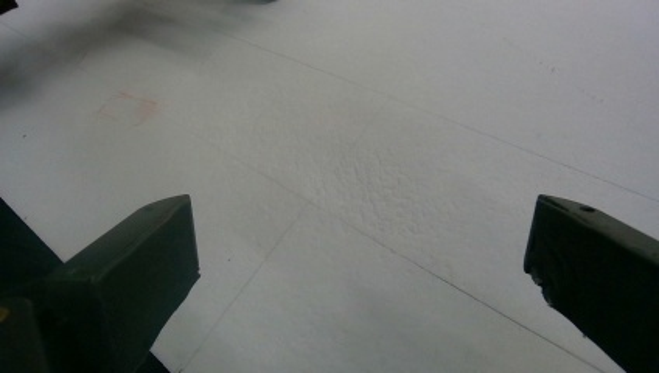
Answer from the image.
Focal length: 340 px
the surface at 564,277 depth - 77 millimetres
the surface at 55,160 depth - 241 millimetres
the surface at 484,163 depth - 195 millimetres
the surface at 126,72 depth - 280 millimetres
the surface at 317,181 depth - 205 millimetres
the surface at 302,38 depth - 272 millimetres
